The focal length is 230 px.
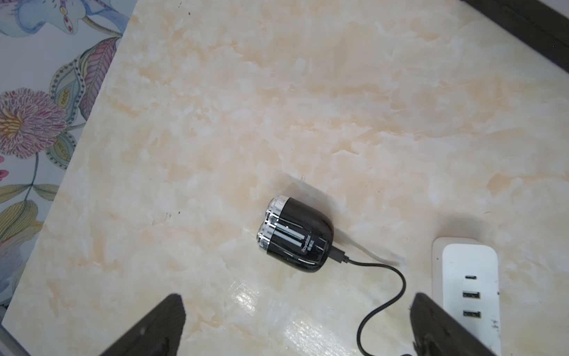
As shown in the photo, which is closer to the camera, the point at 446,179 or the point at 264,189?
the point at 446,179

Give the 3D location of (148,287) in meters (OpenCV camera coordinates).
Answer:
(-0.163, 0.123, 0.295)

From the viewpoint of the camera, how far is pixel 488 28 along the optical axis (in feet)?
0.675

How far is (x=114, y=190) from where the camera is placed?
1.041ft

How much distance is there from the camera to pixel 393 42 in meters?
0.229

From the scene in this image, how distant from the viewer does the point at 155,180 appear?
0.301m

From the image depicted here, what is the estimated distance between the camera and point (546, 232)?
7.36 inches

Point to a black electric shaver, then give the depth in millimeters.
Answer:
[295,239], 216 millimeters

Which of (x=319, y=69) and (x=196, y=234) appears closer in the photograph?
(x=319, y=69)

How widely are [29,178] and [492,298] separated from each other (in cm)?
57.4

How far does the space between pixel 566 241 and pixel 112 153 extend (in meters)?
0.488

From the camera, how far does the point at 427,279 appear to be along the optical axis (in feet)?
0.690

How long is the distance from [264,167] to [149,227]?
0.163 meters

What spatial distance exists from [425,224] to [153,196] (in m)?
0.307

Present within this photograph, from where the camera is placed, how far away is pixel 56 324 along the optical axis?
0.332 m

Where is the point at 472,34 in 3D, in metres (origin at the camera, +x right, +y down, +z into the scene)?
(0.177, -0.127, 0.209)

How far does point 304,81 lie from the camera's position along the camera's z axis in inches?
9.97

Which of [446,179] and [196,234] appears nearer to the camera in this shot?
[446,179]
